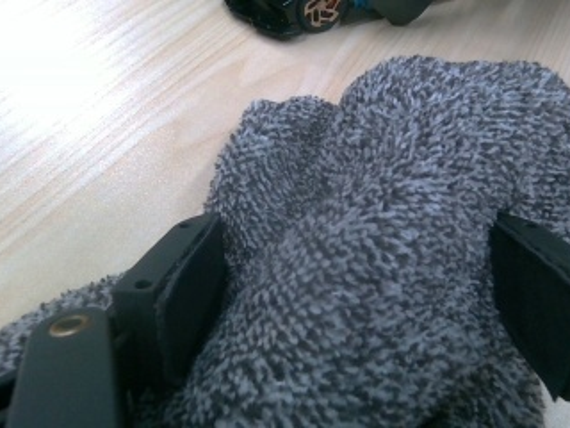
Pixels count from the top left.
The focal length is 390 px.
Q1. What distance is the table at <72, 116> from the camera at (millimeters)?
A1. 147 mm

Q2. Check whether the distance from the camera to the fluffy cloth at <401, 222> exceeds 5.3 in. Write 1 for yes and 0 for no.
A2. 0

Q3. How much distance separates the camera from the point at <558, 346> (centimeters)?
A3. 6.3 cm

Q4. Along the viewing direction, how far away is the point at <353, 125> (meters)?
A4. 0.092 m

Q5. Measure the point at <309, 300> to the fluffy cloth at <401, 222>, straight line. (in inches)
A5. 0.9 in

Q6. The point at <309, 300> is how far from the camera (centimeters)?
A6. 6.5 cm

